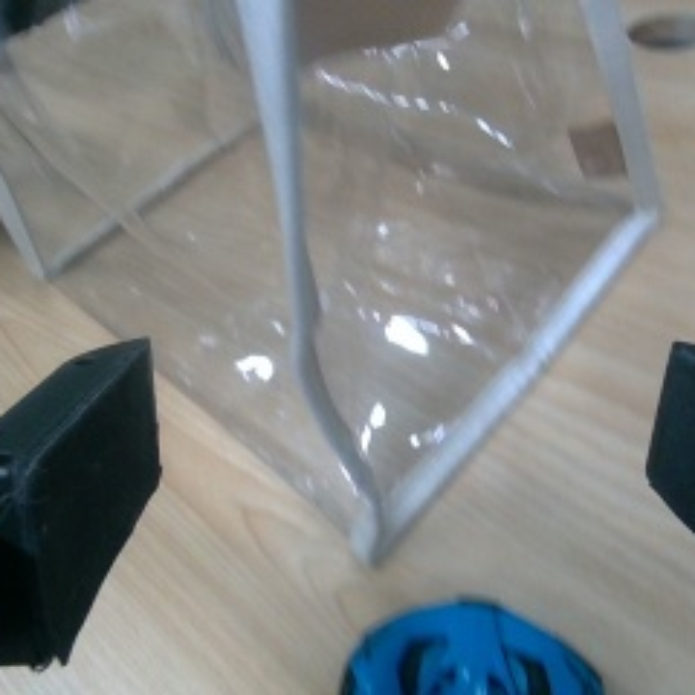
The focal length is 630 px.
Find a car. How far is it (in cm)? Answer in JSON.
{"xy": [473, 658], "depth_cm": 16.3}
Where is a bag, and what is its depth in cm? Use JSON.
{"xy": [424, 291], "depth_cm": 28.3}
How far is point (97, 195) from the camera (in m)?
0.389
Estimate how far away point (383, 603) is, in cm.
19.7
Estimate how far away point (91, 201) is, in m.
0.387
